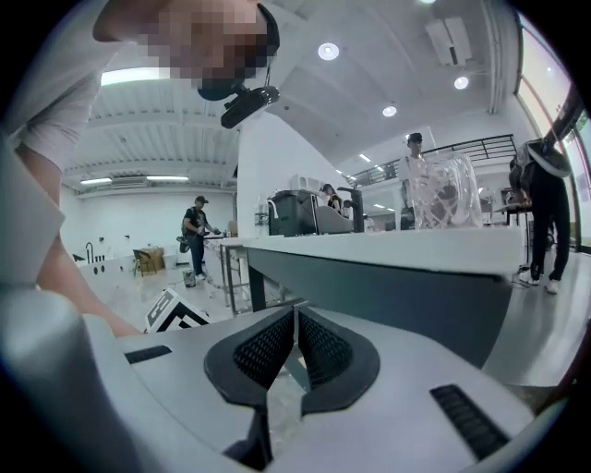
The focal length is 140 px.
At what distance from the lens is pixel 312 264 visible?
0.214 metres

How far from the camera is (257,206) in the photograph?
23.21 inches

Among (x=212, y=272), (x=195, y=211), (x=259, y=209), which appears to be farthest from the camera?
(x=195, y=211)

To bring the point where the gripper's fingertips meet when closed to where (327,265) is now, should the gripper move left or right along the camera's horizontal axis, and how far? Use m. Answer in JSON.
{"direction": "right", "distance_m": 0.048}

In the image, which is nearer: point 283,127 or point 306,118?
point 283,127

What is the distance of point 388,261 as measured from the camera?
116mm

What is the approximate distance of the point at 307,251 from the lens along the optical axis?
0.216m

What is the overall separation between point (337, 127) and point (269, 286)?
7.101m

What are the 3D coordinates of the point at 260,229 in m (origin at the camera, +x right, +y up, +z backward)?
(-0.155, 0.038, -0.583)

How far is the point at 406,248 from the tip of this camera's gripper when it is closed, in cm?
11.0

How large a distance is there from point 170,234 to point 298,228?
4.389 metres

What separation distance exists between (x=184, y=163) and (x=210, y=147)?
3.120ft

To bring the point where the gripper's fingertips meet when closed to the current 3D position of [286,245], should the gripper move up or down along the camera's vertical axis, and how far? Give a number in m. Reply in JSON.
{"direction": "up", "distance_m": 0.040}

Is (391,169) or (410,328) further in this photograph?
(391,169)

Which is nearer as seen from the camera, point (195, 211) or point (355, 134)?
point (195, 211)

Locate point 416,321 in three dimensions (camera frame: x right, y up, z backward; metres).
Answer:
(0.106, -0.075, -0.091)

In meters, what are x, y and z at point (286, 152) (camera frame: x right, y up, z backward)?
(-0.245, 1.991, -2.947)

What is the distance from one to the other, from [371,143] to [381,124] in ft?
3.413

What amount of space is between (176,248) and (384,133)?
9314mm

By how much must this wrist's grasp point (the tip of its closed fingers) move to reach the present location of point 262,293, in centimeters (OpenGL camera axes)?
(-14.9, -19.5, -49.2)

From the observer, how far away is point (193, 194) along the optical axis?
12.587ft

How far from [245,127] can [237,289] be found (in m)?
2.354

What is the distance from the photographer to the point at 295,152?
10.178 ft

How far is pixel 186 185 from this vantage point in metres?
3.551

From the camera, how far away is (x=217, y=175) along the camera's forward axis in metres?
3.640

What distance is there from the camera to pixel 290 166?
9.856 feet

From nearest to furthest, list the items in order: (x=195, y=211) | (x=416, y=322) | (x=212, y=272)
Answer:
(x=416, y=322), (x=212, y=272), (x=195, y=211)
